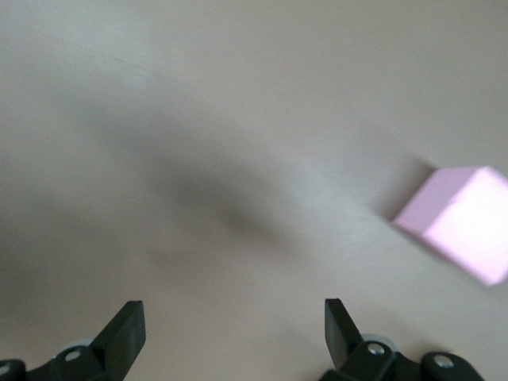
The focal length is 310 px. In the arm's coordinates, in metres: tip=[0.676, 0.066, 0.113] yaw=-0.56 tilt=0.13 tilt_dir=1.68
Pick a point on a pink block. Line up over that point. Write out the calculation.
Pink block: pixel (457, 213)
Spot straight below the gripper: (253, 255)
Offset right in the picture ≈ 0.152 m
Offset up in the picture ≈ 0.041 m
Picture right, in the arm's axes = (cos(yaw), sin(yaw)) = (cos(-0.56), sin(-0.56)) = (0.847, -0.531)
Picture up, in the arm's axes = (-sin(yaw), cos(yaw)) = (0.531, 0.847)
Move = offset right * picture right + offset up * picture up = 0.152 * (0.847, -0.531) + 0.041 * (0.531, 0.847) = (0.151, -0.046) m
Goal = tip + move = (0.676, 0.066) + (0.151, -0.046) = (0.827, 0.020) m
Distance to move = sqrt(0.151^2 + (-0.046)^2) = 0.158 m
Lined up before the move (within 0.02 m)? 0.158 >= 0.02, so no
